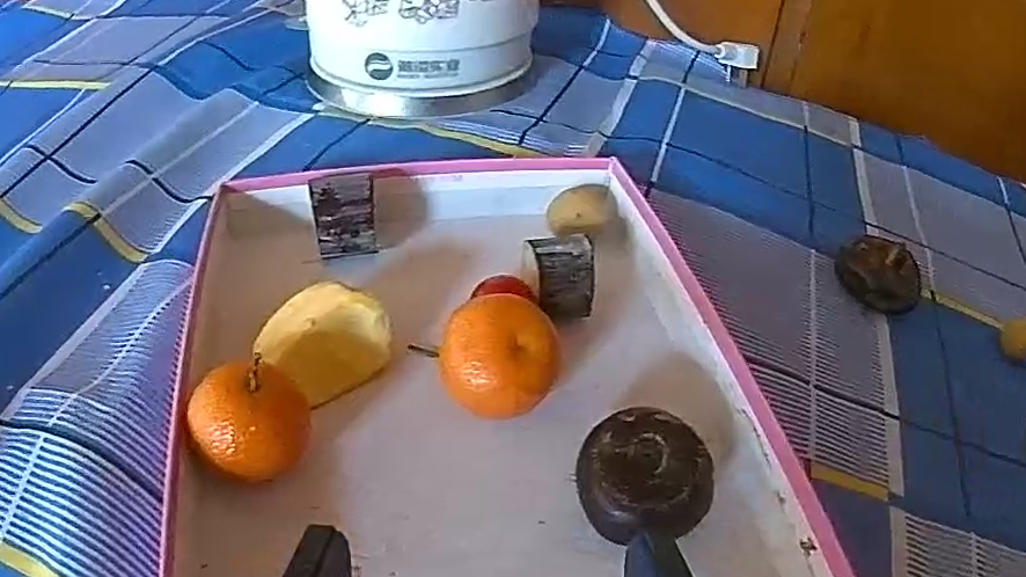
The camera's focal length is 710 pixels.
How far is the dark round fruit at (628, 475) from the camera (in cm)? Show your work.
Real span ≈ 4.4 cm
Edge pixels: (574, 481), (714, 467)
Apparent span = √((714 - 574)² + (481 - 467)²) = 141 px
Distance from the camera = focal length · real span / apparent span = 710 · 4.4 / 141 = 22.2 cm
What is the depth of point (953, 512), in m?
0.237
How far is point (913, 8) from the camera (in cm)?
43.4
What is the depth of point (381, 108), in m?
0.415
